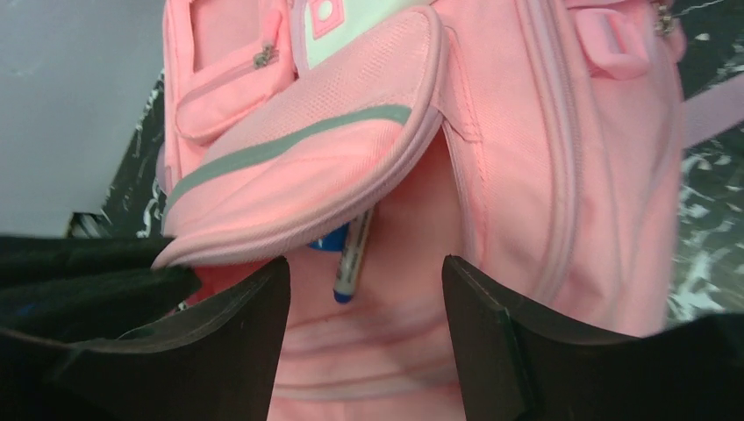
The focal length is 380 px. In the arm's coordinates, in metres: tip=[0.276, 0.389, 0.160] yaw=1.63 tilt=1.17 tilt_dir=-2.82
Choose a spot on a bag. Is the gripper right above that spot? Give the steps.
Bag: pixel (474, 122)
Spot straight below the gripper: (368, 263)
Offset right in the picture ≈ 0.041 m
Offset up in the picture ≈ 0.055 m
Picture right, in the arm's axes = (cos(yaw), sin(yaw)) = (cos(1.63), sin(1.63)) = (-0.059, 0.998)
Picture up, in the arm's axes = (-sin(yaw), cos(yaw)) = (-0.998, -0.059)
Move = offset right × picture right + offset up × picture up = 0.041 × (-0.059, 0.998) + 0.055 × (-0.998, -0.059) = (-0.057, 0.038) m
Target = tip + move = (0.276, 0.389) + (-0.057, 0.038) = (0.219, 0.427) m
Distance to move = √((-0.057)² + 0.038²) = 0.069 m
Lined up (within 0.02 m)? 0.069 ≥ 0.02, so no
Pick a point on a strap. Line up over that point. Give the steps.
Strap: pixel (714, 109)
Spot straight below the gripper: (368, 263)
Offset right in the picture ≈ 0.148 m
Offset up in the picture ≈ 0.089 m
Picture right, in the arm's axes = (cos(yaw), sin(yaw)) = (cos(1.63), sin(1.63)) = (-0.059, 0.998)
Picture up, in the arm's axes = (-sin(yaw), cos(yaw)) = (-0.998, -0.059)
Move = offset right × picture right + offset up × picture up = 0.148 × (-0.059, 0.998) + 0.089 × (-0.998, -0.059) = (-0.098, 0.142) m
Target = tip + move = (0.276, 0.389) + (-0.098, 0.142) = (0.178, 0.531) m
Distance to move = √((-0.098)² + 0.142²) = 0.173 m
Lined up already (within 0.02 m)? 0.173 ≥ 0.02, so no
